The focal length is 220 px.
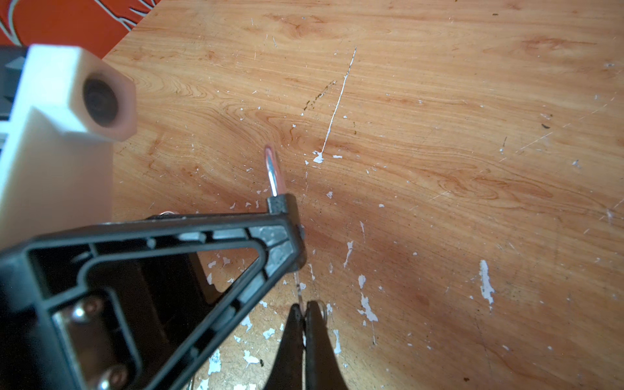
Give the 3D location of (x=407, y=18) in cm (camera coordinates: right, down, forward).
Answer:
(14.6, -22.4, 30.8)

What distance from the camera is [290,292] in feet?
0.633

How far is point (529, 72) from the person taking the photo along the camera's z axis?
230 mm

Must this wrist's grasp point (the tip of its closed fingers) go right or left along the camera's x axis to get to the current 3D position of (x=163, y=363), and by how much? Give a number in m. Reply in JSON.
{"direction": "left", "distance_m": 0.048}

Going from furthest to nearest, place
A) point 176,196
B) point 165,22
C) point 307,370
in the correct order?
point 165,22, point 176,196, point 307,370

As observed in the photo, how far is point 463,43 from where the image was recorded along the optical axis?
266 millimetres

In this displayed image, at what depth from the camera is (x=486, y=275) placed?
167 mm

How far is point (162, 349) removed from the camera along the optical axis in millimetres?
79

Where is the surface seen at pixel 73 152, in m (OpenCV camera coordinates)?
(-0.101, -0.014, 0.096)

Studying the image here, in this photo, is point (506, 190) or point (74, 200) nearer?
point (74, 200)

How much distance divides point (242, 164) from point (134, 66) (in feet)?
1.203

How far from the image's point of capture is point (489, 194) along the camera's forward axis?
0.190 m

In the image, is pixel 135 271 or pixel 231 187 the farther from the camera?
pixel 231 187

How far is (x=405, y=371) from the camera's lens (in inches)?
6.07

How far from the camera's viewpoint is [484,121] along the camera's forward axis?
21.9cm

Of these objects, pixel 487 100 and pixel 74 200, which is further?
pixel 487 100

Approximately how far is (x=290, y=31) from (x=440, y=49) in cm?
22.7

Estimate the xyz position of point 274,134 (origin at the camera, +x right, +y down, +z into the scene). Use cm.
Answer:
(-3.8, -6.3, 27.5)

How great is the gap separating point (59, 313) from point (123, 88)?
94 millimetres

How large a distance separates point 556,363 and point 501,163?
0.140 m

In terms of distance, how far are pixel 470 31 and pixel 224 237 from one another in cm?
36.5

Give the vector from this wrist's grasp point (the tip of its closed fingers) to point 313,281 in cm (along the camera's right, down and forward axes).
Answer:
(0.9, 2.6, 9.8)

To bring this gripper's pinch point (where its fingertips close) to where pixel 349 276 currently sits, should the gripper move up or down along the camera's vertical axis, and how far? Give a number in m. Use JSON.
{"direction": "down", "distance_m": 0.021}

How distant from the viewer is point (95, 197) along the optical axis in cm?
10.6

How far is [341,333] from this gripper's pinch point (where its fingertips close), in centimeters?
10.1

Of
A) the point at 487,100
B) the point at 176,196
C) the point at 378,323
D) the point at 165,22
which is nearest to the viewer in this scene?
the point at 378,323
